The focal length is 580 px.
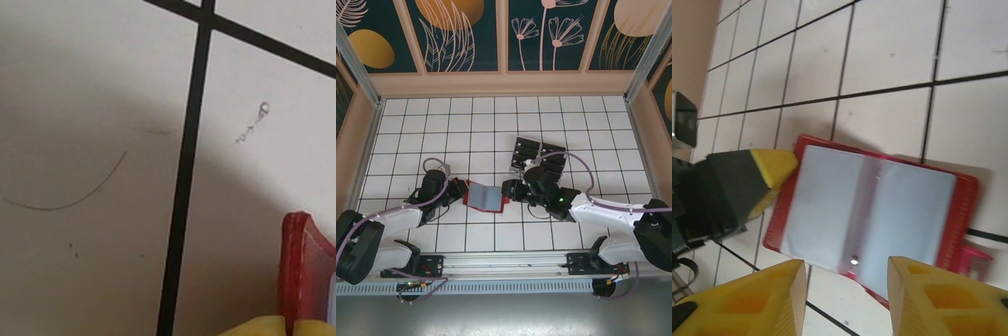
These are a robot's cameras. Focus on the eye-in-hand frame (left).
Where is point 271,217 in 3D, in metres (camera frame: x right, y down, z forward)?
(0.026, 0.012, 0.142)

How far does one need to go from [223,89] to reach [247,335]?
0.067 m

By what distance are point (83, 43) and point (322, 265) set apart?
0.235 feet

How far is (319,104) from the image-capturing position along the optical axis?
0.504 feet

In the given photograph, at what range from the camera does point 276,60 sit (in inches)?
5.75

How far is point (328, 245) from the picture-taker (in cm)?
15.0

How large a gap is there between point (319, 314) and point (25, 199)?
6.4 centimetres

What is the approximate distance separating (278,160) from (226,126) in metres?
0.018

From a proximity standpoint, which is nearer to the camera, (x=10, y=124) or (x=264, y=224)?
(x=10, y=124)

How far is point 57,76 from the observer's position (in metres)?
0.115

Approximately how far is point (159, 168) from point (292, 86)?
46 millimetres

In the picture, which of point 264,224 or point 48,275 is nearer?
point 48,275

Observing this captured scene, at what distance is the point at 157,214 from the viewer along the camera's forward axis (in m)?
0.126

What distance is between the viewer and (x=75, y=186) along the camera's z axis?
0.382 feet

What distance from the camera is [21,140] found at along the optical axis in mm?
112

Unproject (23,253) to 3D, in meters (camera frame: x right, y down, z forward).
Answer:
(-0.025, 0.015, 0.111)

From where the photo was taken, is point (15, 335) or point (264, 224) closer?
point (15, 335)

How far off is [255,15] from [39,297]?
82mm

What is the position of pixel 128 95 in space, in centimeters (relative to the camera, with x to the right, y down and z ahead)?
(-0.8, -1.5, 12.3)

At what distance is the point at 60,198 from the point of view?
0.115 metres

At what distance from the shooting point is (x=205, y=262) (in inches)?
5.19
